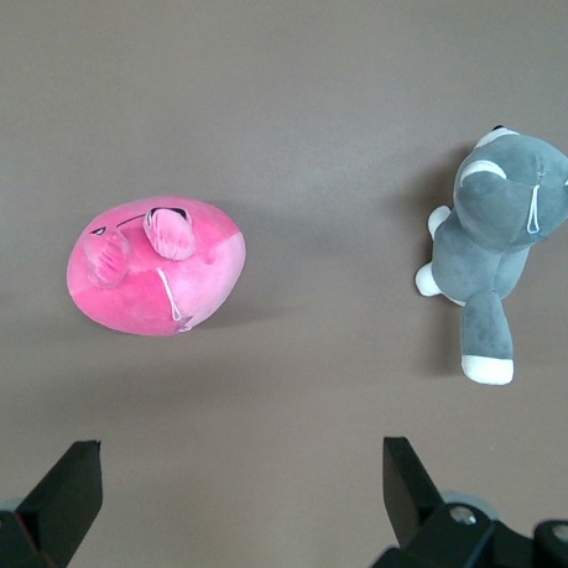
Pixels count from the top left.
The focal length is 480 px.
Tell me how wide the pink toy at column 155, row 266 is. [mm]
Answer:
171 millimetres
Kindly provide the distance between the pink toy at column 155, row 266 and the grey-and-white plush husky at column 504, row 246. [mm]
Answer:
348 millimetres
